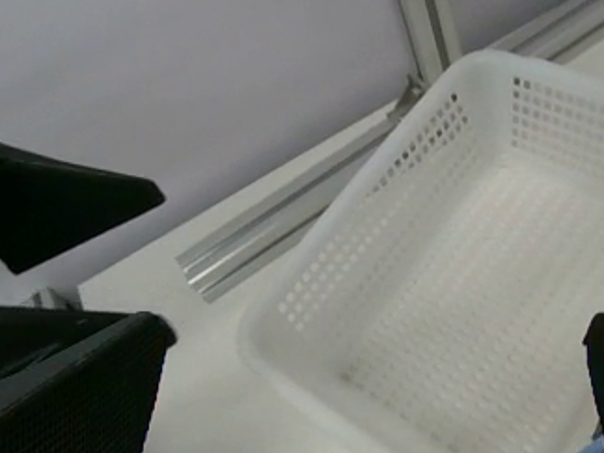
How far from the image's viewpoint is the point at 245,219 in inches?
28.28

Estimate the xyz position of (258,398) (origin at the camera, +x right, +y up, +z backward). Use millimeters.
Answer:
(-37, -150, -643)

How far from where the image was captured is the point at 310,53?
71.7 cm

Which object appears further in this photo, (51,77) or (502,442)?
(51,77)

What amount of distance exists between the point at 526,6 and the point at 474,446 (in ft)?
1.640

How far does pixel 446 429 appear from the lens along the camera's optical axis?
56.6cm

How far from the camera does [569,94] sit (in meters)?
0.593

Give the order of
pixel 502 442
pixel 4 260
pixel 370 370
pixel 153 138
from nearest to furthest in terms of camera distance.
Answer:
pixel 4 260 < pixel 502 442 < pixel 370 370 < pixel 153 138

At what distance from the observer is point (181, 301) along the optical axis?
28.77 inches

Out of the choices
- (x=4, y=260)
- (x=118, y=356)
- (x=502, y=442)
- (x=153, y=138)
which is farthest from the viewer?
(x=153, y=138)

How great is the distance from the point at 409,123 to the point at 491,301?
6.64 inches

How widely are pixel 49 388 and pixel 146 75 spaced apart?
0.592 meters

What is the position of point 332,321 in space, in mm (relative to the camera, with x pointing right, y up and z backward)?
(27, -81, -625)

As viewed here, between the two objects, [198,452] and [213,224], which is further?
[213,224]

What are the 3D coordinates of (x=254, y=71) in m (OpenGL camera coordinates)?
(-0.044, 0.148, -0.709)

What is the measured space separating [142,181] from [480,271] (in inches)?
15.18

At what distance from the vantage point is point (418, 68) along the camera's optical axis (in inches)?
26.46

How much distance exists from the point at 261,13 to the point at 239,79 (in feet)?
0.230

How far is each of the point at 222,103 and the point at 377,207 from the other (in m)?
0.198

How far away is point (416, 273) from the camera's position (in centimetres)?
65.5

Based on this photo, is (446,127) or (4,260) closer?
(4,260)

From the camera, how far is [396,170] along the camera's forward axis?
2.070 ft

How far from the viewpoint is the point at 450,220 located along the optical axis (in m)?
0.673
